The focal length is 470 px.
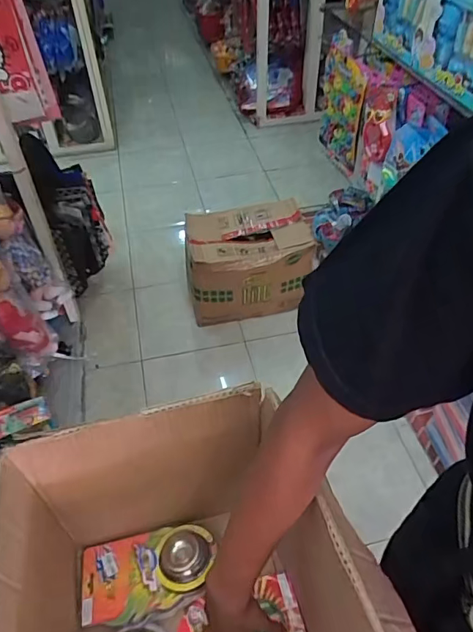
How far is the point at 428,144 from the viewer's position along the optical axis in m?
1.25

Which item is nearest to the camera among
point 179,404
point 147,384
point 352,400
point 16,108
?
point 352,400

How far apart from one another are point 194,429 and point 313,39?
2.60 meters

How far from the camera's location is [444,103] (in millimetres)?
1306

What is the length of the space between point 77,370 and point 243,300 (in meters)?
0.62

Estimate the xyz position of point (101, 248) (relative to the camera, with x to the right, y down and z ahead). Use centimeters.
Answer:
(-50.1, -24.9, 176.0)

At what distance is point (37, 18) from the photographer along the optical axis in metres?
2.22

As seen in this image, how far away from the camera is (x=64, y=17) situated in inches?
91.88

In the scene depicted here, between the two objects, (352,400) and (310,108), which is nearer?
(352,400)

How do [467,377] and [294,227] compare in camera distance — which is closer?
[467,377]

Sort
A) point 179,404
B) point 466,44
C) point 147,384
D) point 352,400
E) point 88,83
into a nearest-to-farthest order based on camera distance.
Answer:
point 352,400 → point 179,404 → point 466,44 → point 147,384 → point 88,83

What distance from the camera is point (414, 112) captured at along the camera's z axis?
131.8 cm

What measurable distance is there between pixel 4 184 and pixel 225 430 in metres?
1.24

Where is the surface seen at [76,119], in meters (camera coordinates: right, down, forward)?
(-0.864, -1.061, 2.562)

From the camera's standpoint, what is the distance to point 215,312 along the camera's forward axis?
1.74 m

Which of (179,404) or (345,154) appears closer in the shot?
(179,404)

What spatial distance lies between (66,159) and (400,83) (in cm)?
185.9

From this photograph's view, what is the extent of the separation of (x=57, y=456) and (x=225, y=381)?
1220 mm

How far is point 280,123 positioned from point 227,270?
1.53 meters

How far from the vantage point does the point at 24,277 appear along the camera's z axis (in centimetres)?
132.8

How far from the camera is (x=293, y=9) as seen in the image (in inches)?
91.86

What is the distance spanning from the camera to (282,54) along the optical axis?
2580 mm

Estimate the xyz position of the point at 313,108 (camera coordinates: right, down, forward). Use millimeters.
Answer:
(436, -1183, 2703)
